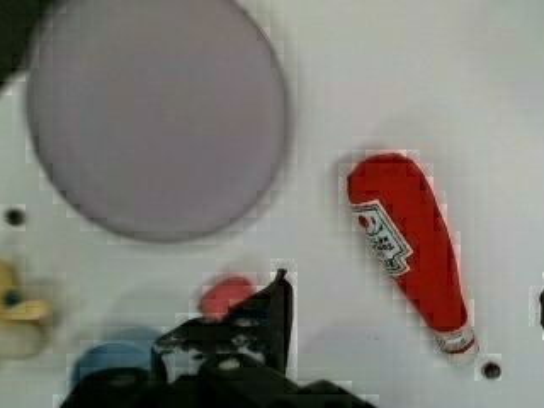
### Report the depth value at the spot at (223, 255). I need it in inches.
18.8

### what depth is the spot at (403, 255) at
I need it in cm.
43.0

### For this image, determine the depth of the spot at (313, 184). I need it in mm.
472

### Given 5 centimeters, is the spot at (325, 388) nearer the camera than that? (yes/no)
No

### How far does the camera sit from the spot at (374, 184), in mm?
434

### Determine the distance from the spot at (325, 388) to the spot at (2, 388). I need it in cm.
47.1

